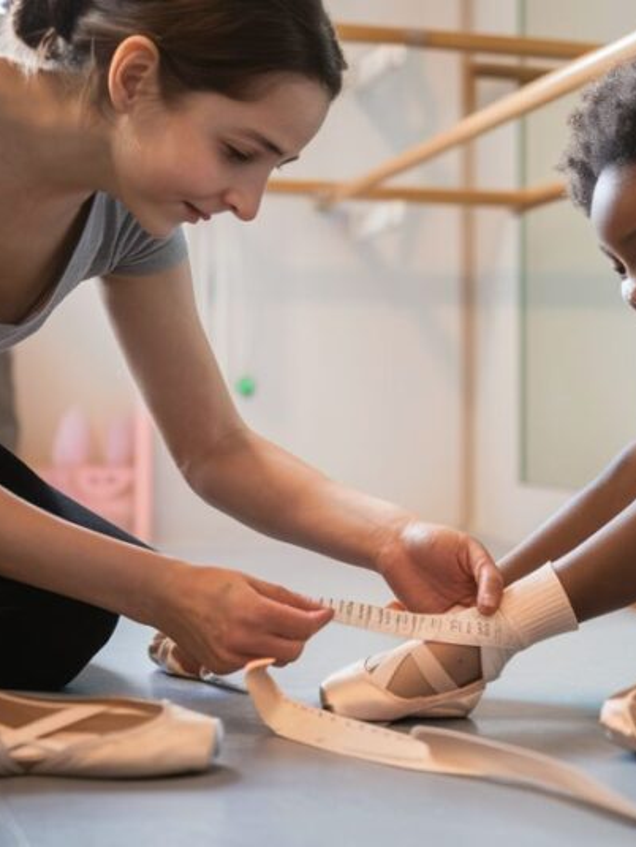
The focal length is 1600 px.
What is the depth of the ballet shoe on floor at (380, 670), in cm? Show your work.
Edges: (320, 685), (499, 675)
Actual span ≈ 14.8 cm
Span in pixels = √((499 - 320)² + (685 - 675)²) = 179 px
Depth = focal length · actual span / span in pixels = 1600 · 14.8 / 179 = 132.3 cm
